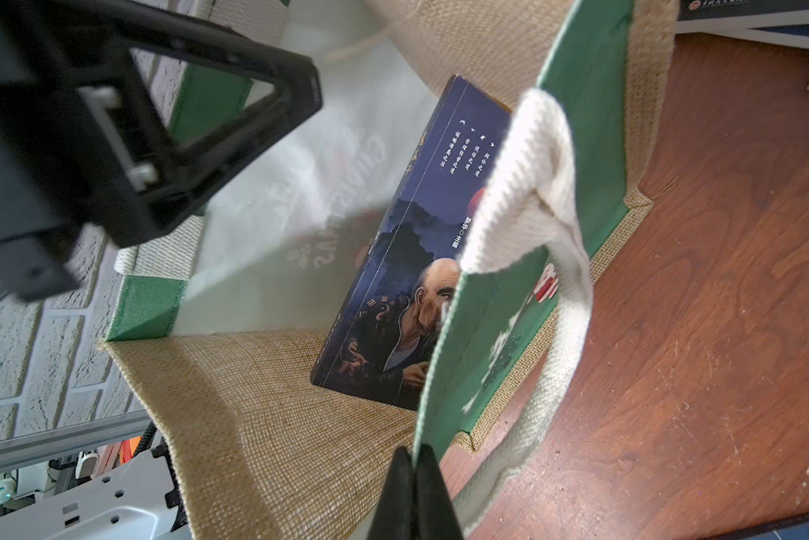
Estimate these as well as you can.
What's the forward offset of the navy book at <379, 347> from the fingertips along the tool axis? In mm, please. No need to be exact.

124

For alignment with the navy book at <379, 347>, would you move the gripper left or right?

left

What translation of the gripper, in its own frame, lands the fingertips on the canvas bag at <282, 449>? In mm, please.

80 to the left; 72 down; 62 forward

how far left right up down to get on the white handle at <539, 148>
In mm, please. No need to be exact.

23 to the right; 81 up

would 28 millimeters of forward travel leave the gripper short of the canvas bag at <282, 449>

yes

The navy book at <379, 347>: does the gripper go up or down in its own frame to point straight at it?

down

